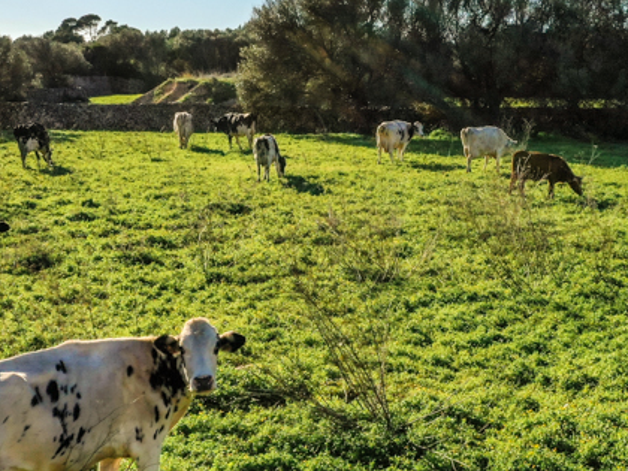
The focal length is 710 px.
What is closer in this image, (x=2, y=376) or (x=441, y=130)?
(x=2, y=376)

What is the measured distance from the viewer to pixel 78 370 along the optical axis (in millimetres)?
6304

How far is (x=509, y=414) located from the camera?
8559mm

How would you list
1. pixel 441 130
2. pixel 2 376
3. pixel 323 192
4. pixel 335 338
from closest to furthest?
pixel 2 376 → pixel 335 338 → pixel 323 192 → pixel 441 130

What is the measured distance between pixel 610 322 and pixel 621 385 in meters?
2.26

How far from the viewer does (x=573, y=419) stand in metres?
8.38

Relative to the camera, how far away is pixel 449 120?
133 feet

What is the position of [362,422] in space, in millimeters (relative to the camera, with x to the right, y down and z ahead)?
(572, 2184, 8423)

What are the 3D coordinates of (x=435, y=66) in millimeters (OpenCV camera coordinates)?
(6984, -9695, 40620)

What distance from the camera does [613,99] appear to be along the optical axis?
128ft

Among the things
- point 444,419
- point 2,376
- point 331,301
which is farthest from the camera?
point 331,301

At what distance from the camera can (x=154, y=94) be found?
5563cm

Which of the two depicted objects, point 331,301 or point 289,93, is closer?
point 331,301

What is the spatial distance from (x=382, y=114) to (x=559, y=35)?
11026 millimetres

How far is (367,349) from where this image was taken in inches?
410

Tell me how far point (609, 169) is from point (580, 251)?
12.7m

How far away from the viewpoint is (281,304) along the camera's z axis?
12268mm

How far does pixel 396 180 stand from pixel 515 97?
21.2 meters

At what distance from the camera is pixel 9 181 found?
23015 millimetres

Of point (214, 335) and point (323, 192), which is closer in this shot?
point (214, 335)

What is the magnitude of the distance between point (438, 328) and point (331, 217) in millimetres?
6406

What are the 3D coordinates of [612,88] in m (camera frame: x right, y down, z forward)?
(16.24, -8.00, 38.60)

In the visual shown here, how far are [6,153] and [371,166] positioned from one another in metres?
15.7
